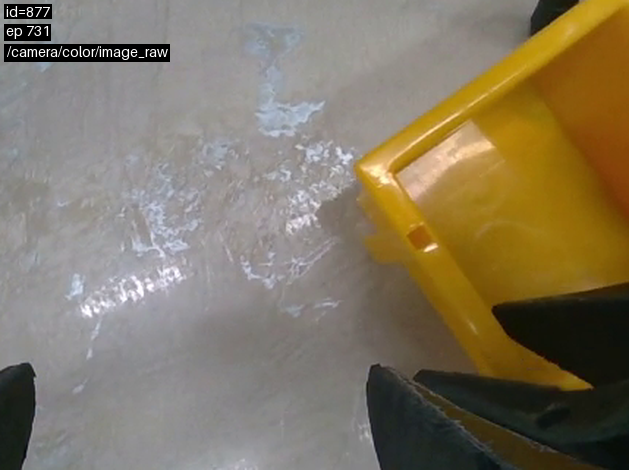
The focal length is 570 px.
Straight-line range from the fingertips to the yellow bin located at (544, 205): 21.0 centimeters.
